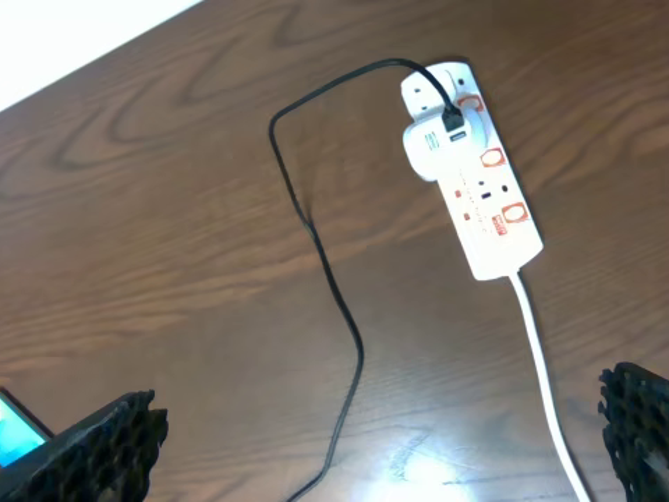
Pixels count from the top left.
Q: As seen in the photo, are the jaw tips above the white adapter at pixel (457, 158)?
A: no
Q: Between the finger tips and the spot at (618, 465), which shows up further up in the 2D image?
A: the finger tips
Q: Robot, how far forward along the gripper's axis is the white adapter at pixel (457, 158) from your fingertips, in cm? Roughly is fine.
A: 31 centimeters
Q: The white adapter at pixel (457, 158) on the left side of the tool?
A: no
